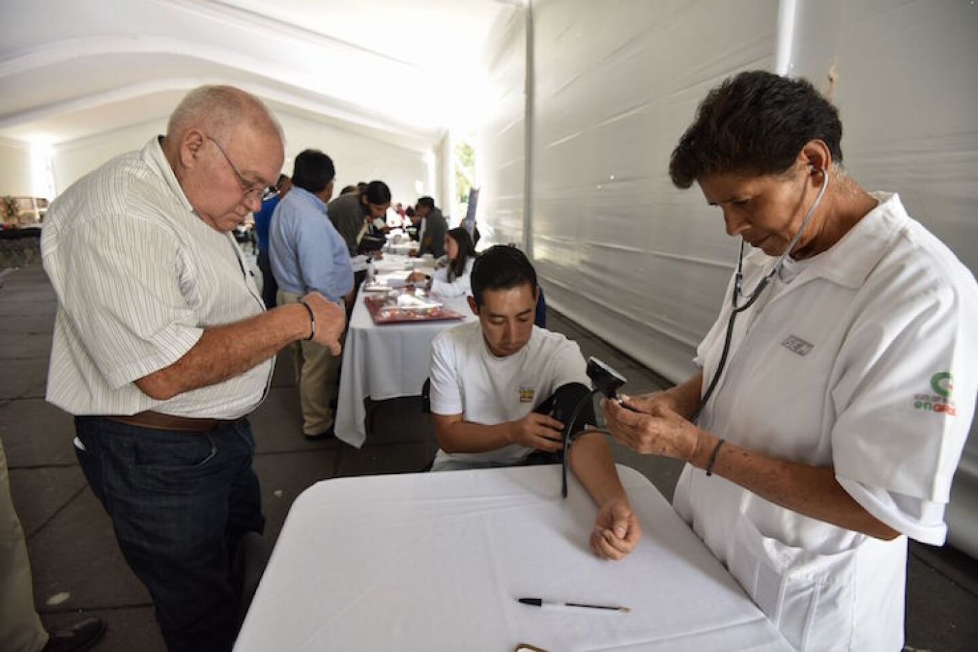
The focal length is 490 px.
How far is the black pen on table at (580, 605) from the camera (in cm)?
73.9
